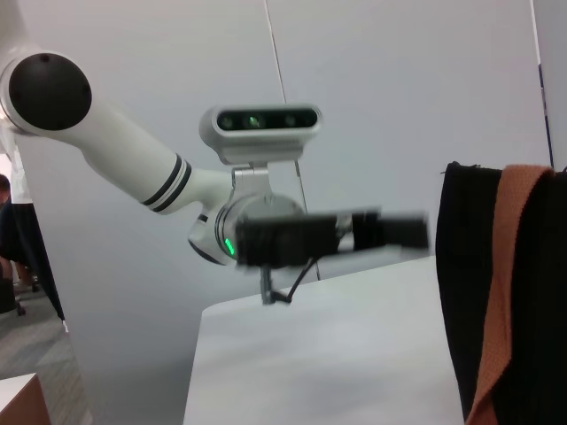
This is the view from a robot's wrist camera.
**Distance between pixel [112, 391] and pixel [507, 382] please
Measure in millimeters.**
approx. 705 millimeters

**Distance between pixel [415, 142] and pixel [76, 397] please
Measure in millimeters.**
approx. 1845 millimeters

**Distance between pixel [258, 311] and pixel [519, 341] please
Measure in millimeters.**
approx. 533 millimeters

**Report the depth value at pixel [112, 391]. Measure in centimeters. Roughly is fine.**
approx. 85 centimeters

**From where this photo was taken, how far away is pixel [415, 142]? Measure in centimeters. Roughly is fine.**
approx. 85 centimeters

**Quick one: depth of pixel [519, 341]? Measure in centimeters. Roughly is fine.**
approx. 28 centimeters

